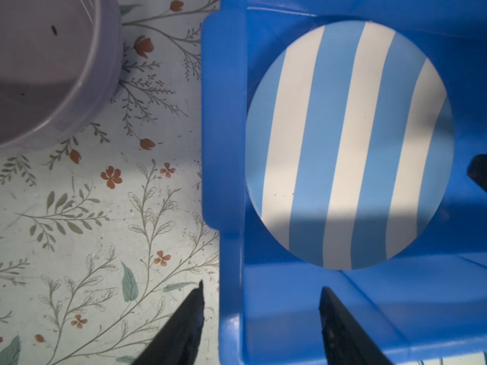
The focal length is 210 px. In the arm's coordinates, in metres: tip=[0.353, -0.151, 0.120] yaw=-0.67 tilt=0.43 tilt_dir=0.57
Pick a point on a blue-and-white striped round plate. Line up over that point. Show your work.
Blue-and-white striped round plate: pixel (349, 147)
Where the gripper would land: (241, 233)
Gap right in the picture ≈ 0.100 m
Gap up in the picture ≈ 0.075 m
Picture right, in the arm's axes = (cos(yaw), sin(yaw)) = (cos(-0.67), sin(-0.67)) = (0.784, -0.621)
Picture up, in the arm's axes = (-sin(yaw), cos(yaw)) = (0.621, 0.784)
Move = gap right · picture right + gap up · picture up = 0.100 · (0.784, -0.621) + 0.075 · (0.621, 0.784) = (0.125, -0.003) m
New position = tip + move = (0.353, -0.151) + (0.125, -0.003) = (0.478, -0.154) m
Length of the move = √(0.125² + (-0.003)²) = 0.125 m
Lined up to begin with (within 0.02 m)? 0.125 ≥ 0.02, so no
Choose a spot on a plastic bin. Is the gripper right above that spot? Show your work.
Plastic bin: pixel (459, 295)
Where the gripper would land: (241, 233)
Gap right in the picture ≈ 0.163 m
Gap up in the picture ≈ -0.035 m
Picture right, in the arm's axes = (cos(yaw), sin(yaw)) = (cos(-0.67), sin(-0.67)) = (0.784, -0.621)
Picture up, in the arm's axes = (-sin(yaw), cos(yaw)) = (0.621, 0.784)
Move = gap right · picture right + gap up · picture up = 0.163 · (0.784, -0.621) + (-0.035) · (0.621, 0.784) = (0.106, -0.129) m
New position = tip + move = (0.353, -0.151) + (0.106, -0.129) = (0.459, -0.280) m
Length of the move = √(0.106² + (-0.129)²) = 0.167 m
Lined up (within 0.02 m)? 0.167 ≥ 0.02, so no
